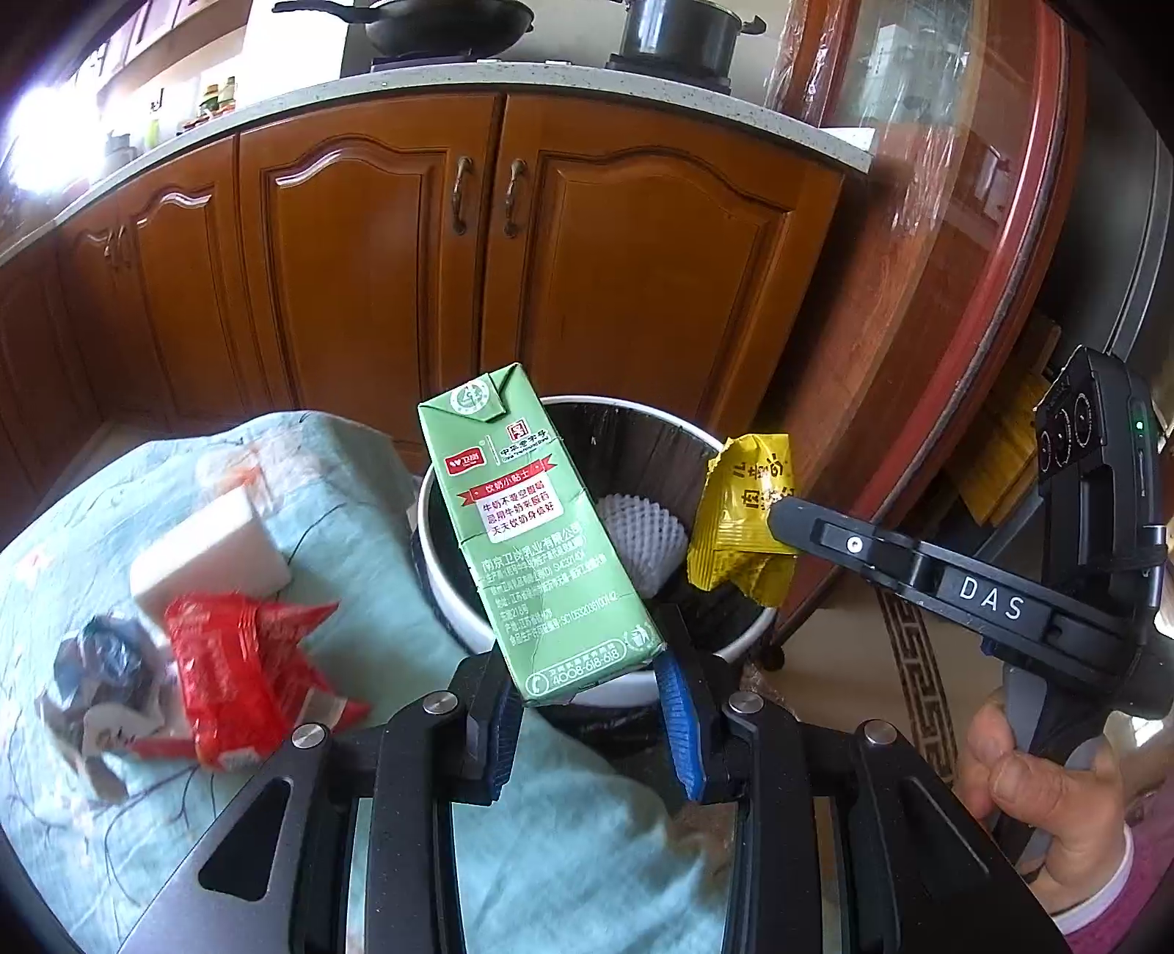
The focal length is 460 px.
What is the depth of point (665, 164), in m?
0.472
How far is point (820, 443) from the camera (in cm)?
67.2
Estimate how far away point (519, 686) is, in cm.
8.1
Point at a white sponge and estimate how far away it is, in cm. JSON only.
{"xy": [221, 551], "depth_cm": 15.4}
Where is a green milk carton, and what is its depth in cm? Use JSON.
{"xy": [569, 617], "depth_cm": 8.6}
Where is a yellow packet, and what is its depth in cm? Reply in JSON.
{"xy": [731, 544], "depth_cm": 15.9}
